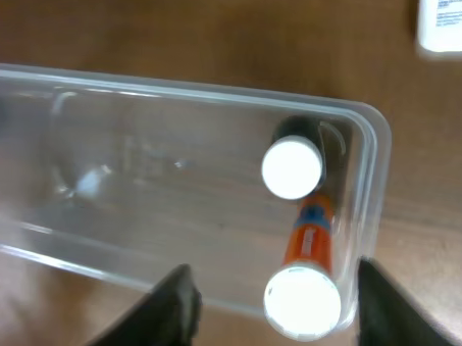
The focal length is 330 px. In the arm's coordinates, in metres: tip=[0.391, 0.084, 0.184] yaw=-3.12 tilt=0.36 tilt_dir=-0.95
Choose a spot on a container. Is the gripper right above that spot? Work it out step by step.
Container: at (108, 188)
Spot straight below the gripper: (309, 173)
Offset right in the picture: about -0.200 m
Offset up in the picture: about -0.024 m
Picture right, in the arm's axes = (cos(yaw), sin(yaw)) = (cos(-3.12), sin(-3.12)) = (-1.000, -0.022)
Picture up, in the arm's axes = (-sin(yaw), cos(yaw)) = (0.022, -1.000)
Move = offset right * picture right + offset up * picture up = -0.200 * (-1.000, -0.022) + (-0.024) * (0.022, -1.000) = (0.199, 0.028) m
New position = tip + move = (0.391, 0.084) + (0.199, 0.028) = (0.590, 0.112) m
Distance to move = sqrt(0.199^2 + 0.028^2) = 0.201 m
Lined up (within 0.02 m)? 0.201 >= 0.02, so no
